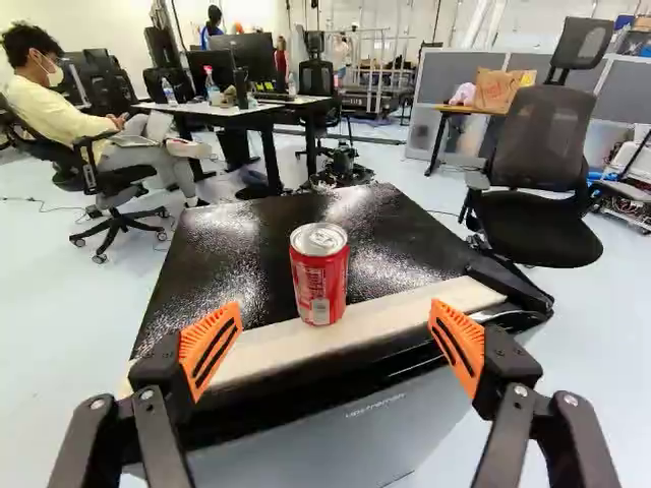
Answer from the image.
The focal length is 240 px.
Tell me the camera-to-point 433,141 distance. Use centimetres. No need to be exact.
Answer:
312 cm
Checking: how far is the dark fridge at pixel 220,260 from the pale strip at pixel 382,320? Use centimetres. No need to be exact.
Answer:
24 cm
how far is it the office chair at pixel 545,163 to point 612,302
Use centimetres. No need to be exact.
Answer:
91 cm
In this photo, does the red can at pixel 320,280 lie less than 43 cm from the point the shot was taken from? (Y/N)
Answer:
Y
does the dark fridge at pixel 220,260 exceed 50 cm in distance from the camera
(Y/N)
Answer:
N
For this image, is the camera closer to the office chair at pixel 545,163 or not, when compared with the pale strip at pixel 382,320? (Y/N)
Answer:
N
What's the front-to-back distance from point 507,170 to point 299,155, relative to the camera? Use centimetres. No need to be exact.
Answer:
231 cm
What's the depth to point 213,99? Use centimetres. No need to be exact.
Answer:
175 cm
